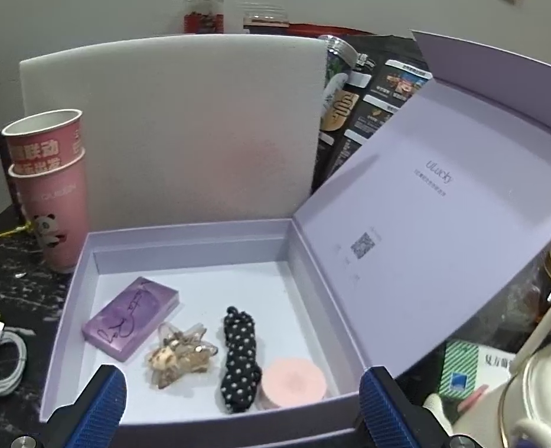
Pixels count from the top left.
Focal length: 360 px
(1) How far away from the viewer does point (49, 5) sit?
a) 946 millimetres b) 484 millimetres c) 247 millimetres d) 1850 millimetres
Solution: b
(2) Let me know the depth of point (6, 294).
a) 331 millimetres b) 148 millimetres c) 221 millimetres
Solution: a
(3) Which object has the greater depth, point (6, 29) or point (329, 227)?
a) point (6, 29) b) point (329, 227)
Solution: a
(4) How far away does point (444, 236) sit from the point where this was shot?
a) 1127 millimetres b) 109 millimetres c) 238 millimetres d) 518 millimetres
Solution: c
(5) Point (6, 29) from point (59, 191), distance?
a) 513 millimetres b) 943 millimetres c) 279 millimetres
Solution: a
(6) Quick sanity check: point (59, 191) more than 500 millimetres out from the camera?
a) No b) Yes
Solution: a
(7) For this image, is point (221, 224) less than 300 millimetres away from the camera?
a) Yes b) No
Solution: b
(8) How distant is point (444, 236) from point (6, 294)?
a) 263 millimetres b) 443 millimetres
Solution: b
